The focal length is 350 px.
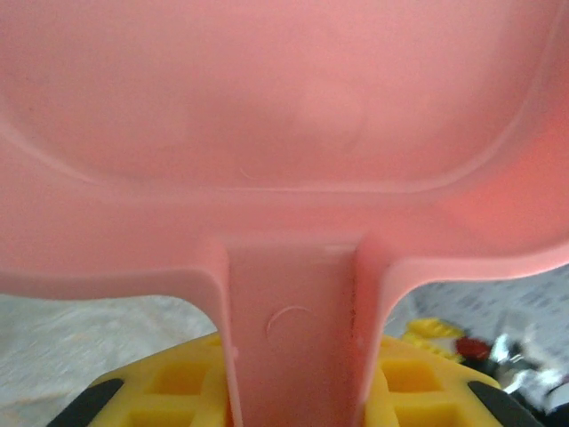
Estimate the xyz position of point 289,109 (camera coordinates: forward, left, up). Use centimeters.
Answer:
(7.7, 0.0, 2.3)

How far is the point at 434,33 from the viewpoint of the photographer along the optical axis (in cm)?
7.4

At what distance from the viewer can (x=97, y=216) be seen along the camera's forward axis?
6.7 cm

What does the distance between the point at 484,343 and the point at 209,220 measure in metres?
0.423

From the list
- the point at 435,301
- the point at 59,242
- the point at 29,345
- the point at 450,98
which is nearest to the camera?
the point at 59,242

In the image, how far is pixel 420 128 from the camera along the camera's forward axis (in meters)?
0.080

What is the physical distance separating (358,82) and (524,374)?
392mm

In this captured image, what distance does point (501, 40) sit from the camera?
7.5cm

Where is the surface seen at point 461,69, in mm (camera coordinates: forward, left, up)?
(77, -38, 32)

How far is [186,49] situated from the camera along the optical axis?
0.070 m

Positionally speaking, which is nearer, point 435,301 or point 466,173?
point 466,173

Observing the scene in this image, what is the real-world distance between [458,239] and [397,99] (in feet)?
0.113

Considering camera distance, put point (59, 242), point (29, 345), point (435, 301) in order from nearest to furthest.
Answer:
point (59, 242), point (29, 345), point (435, 301)

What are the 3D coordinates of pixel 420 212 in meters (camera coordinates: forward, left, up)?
(0.073, -0.028, 0.000)

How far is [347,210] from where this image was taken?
72 mm

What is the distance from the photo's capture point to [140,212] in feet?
0.230

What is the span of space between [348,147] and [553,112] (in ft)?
0.146

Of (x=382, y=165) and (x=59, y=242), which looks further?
(x=382, y=165)

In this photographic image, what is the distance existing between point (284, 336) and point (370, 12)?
0.067 meters

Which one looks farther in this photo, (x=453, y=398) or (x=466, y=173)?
(x=466, y=173)

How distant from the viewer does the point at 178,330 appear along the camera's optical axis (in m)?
0.420

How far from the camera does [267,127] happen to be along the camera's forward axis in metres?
0.078
